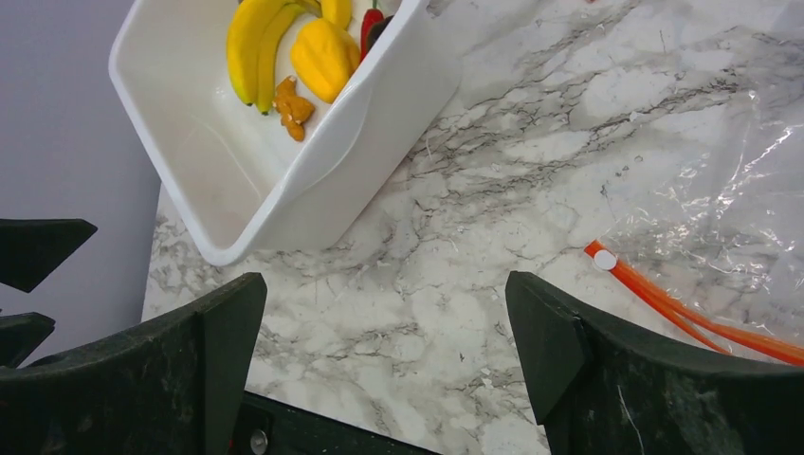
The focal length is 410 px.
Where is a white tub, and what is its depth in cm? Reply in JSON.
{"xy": [291, 179], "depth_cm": 33.2}
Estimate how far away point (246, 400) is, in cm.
52.5
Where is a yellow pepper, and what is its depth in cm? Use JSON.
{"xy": [325, 51], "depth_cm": 44.8}
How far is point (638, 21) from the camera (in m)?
0.345
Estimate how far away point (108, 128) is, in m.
0.678
